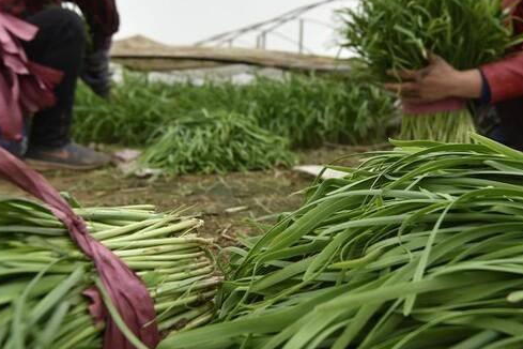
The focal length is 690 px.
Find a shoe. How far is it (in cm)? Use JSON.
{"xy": [66, 157], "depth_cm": 211.4}
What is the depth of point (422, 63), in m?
1.737
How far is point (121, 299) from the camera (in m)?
0.762
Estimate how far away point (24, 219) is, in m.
0.757
